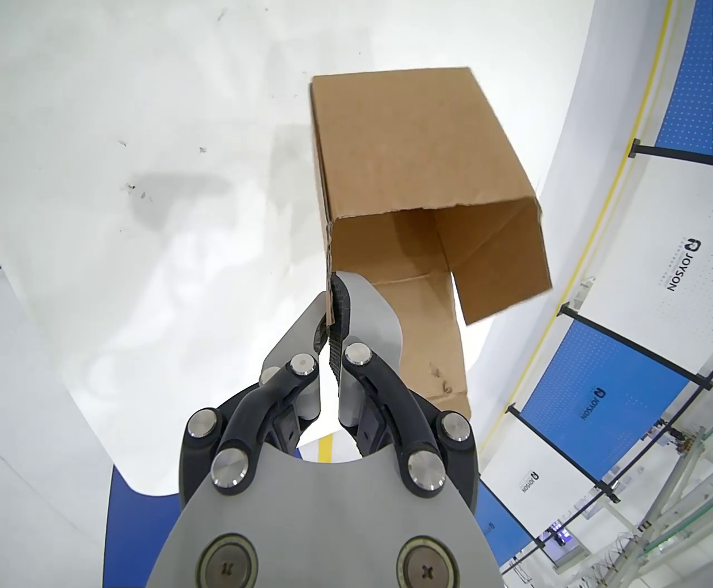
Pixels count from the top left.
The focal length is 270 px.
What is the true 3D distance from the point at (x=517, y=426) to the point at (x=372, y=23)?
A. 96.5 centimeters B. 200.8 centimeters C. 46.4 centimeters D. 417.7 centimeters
D
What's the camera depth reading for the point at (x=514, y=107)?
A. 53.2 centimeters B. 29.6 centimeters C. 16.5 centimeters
B
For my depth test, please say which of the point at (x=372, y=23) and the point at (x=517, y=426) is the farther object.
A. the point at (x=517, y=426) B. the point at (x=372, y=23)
A
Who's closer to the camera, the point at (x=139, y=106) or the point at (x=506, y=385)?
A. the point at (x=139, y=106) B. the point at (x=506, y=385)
A
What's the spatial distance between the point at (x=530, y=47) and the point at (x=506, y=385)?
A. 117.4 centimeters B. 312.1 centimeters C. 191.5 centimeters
B
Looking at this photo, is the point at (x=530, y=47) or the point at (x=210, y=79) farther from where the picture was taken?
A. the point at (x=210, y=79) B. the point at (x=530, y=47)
B
